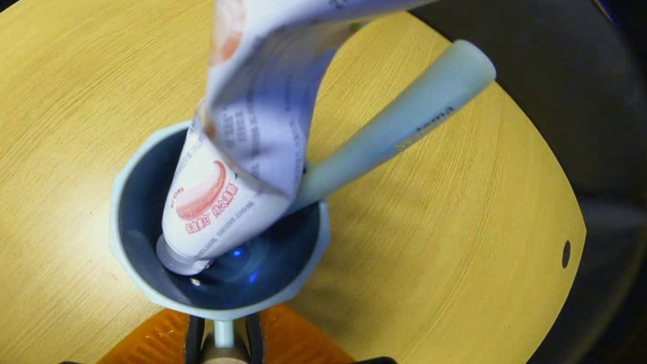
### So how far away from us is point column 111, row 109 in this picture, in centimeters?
18.6 cm

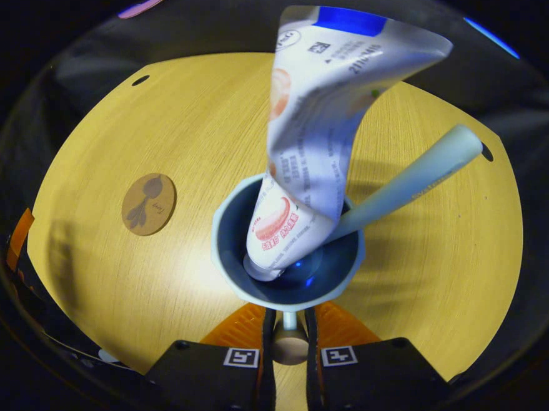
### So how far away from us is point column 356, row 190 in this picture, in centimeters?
19.9 cm

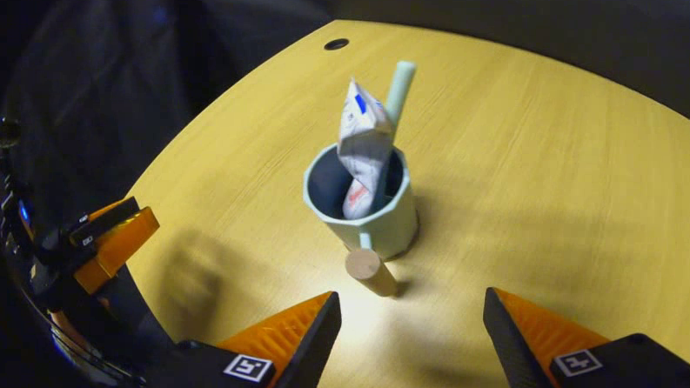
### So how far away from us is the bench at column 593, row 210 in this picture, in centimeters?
19.9 cm

